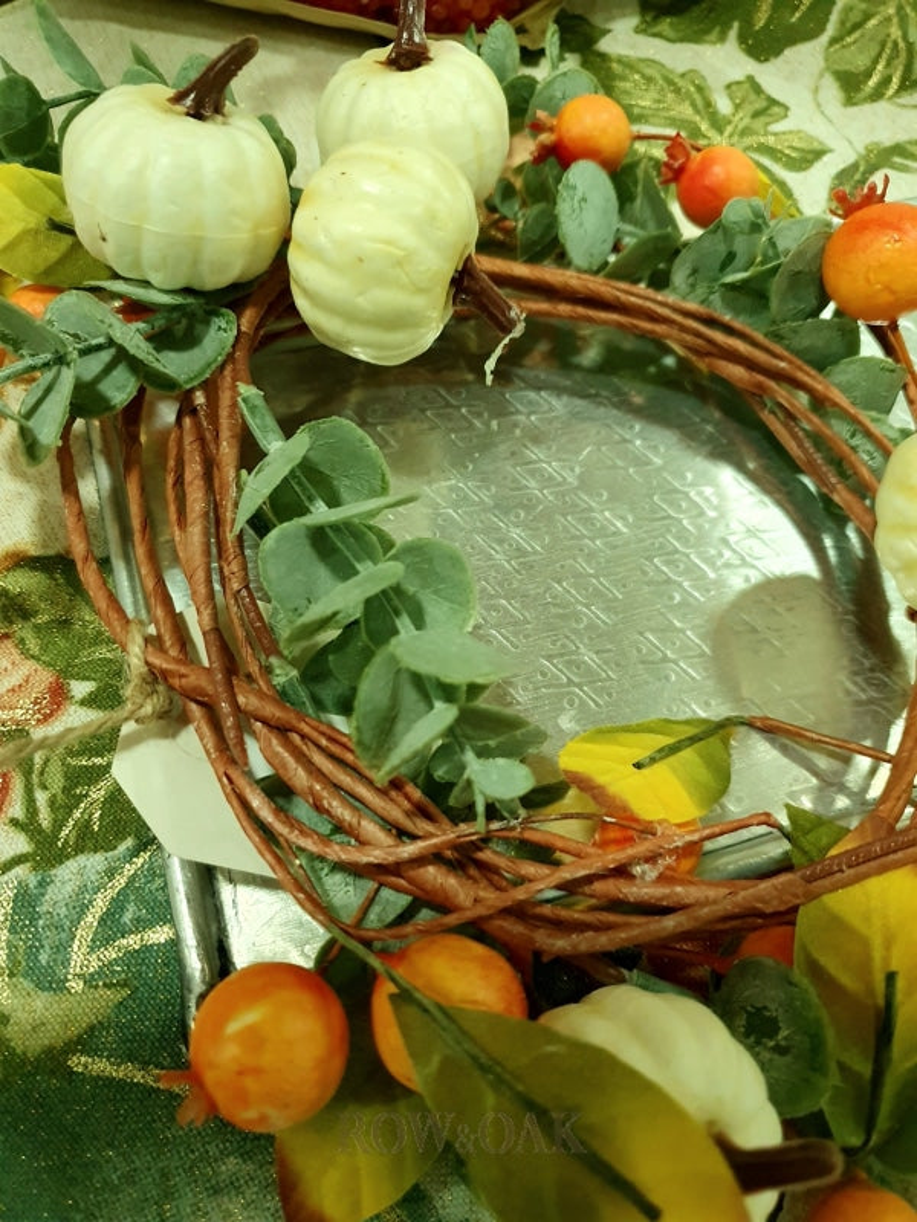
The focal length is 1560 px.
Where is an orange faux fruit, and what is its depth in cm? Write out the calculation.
Position in the image: (265, 1050)
Opposite edges: (182, 1123), (329, 986)
Size in the image = √((329 - 182)² + (1123 - 986)²) = 201 px
Actual size ≈ 3.4 cm
Depth = focal length · actual size / size in the image = 1560 · 3.4 / 201 = 26.4 cm
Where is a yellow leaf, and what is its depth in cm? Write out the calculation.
Position in the image: (656, 781)
Opposite edges: (560, 764), (729, 772)
Size in the image = √((729 - 560)² + (772 - 764)²) = 169 px
Actual size ≈ 3.5 cm
Depth = focal length · actual size / size in the image = 1560 · 3.5 / 169 = 32.3 cm
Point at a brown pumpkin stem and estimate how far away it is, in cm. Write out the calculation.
Position in the image: (784, 1164)
Opposite edges: (729, 1166), (842, 1163)
Size in the image = √((842 - 729)² + (1166 - 1163)²) = 113 px
Actual size ≈ 1.7 cm
Depth = focal length · actual size / size in the image = 1560 · 1.7 / 113 = 23.5 cm
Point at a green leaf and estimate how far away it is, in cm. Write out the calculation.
Position in the image: (780, 1031)
Opposite edges: (745, 960), (816, 1109)
Size in the image = √((816 - 745)² + (1109 - 960)²) = 165 px
Actual size ≈ 2.9 cm
Depth = focal length · actual size / size in the image = 1560 · 2.9 / 165 = 27.4 cm
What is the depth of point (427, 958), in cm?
27.4
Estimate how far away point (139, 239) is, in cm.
31.0
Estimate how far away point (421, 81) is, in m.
0.339
